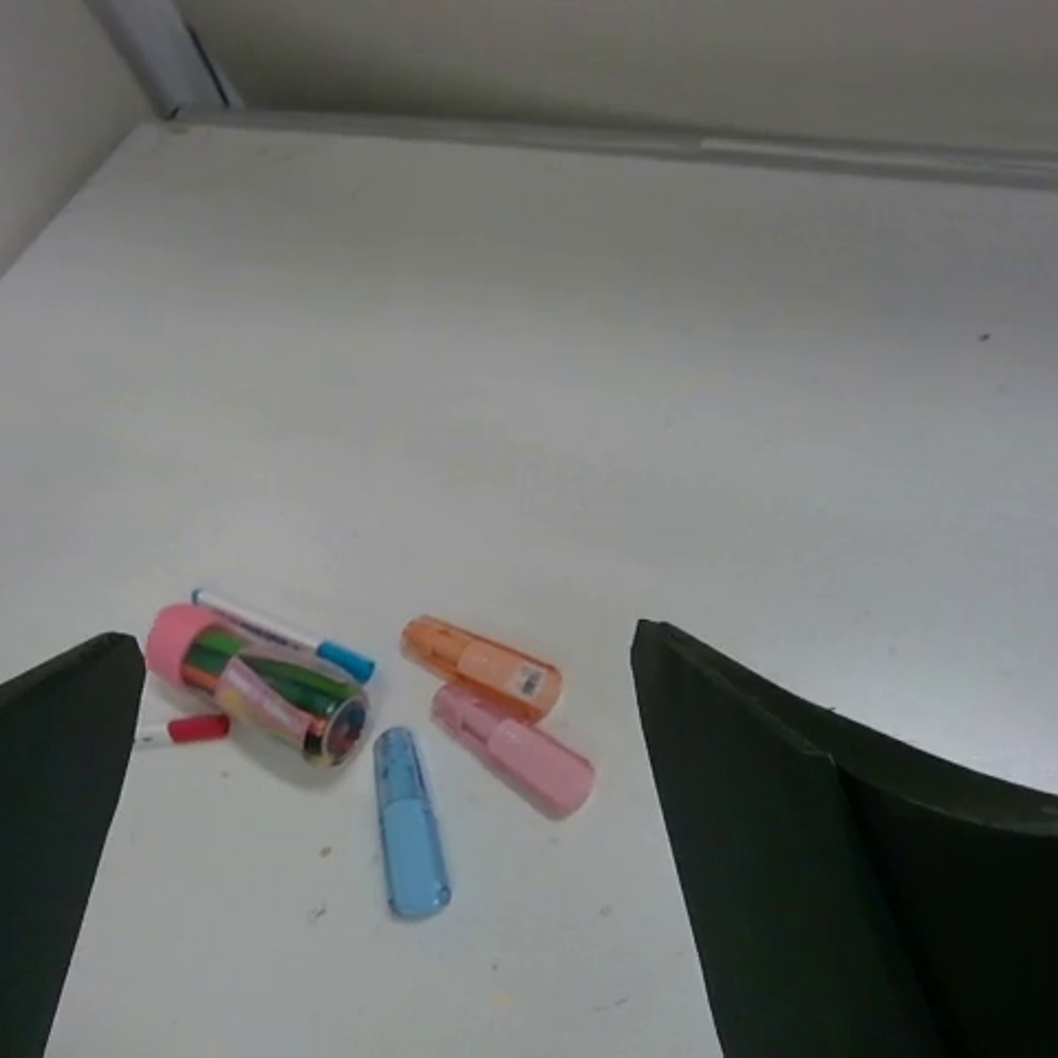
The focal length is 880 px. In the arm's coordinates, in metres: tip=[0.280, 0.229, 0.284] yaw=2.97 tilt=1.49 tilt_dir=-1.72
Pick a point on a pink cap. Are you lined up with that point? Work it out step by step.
Pink cap: at (536, 761)
Spot straight below the gripper: (587, 937)
Error right in the picture ≈ -0.013 m
Error up in the picture ≈ 0.071 m
Picture right, in the arm's axes = (cos(yaw), sin(yaw)) = (cos(2.97), sin(2.97)) = (-0.985, 0.171)
Picture up, in the arm's axes = (-sin(yaw), cos(yaw)) = (-0.171, -0.985)
Move = error right * picture right + error up * picture up = -0.013 * (-0.985, 0.171) + 0.071 * (-0.171, -0.985) = (0.001, -0.072) m
Target = tip + move = (0.280, 0.229) + (0.001, -0.072) = (0.281, 0.157) m
Length of the move = sqrt(0.001^2 + (-0.072)^2) = 0.072 m
Lined up (within 0.02 m)? 0.072 >= 0.02, so no
